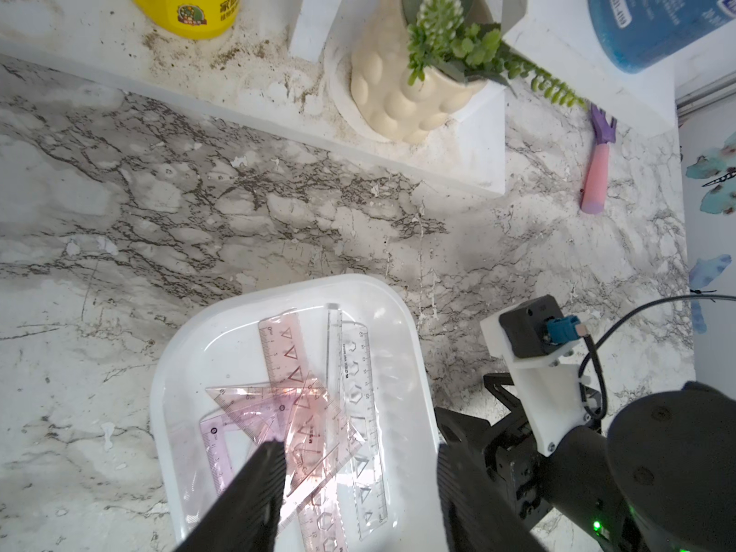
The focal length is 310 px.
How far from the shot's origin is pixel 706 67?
0.559 meters

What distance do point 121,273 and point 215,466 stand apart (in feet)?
0.454

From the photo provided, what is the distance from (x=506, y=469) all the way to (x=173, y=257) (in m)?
0.262

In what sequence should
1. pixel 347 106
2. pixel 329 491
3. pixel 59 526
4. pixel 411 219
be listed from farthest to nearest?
pixel 411 219
pixel 347 106
pixel 329 491
pixel 59 526

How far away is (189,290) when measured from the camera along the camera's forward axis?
21.8 centimetres

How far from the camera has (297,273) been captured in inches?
10.08

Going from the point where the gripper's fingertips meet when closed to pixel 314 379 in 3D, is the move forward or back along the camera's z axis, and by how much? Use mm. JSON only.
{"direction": "forward", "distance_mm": 152}

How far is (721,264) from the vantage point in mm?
590

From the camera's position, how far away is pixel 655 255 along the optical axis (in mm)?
532

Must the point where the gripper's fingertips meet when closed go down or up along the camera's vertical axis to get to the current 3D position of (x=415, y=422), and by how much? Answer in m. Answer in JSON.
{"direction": "down", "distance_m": 0.052}

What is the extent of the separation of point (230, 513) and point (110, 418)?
0.622 ft

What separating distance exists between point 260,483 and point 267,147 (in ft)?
0.785

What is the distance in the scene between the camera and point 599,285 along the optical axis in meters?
0.451

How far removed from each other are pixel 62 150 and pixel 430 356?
31.9cm

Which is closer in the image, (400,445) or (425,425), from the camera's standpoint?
(425,425)

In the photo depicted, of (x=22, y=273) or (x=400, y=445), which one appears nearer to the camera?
(x=22, y=273)

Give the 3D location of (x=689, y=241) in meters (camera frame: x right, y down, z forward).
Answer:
(0.637, -0.064, 0.632)

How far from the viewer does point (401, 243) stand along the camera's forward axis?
0.305m

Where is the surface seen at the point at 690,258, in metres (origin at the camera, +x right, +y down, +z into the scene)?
(0.634, -0.033, 0.627)

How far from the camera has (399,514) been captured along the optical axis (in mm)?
264

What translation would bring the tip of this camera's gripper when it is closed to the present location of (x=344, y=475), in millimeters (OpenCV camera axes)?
(-17, 101, 155)

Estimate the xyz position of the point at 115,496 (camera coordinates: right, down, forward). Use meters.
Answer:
(-0.159, 0.129, 0.187)

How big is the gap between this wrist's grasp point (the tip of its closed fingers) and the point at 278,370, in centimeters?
15.7

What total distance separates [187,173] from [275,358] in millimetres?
145

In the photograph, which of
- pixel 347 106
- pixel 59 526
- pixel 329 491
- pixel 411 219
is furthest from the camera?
pixel 411 219

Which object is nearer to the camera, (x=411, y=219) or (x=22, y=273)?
(x=22, y=273)

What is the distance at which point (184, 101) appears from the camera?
219mm
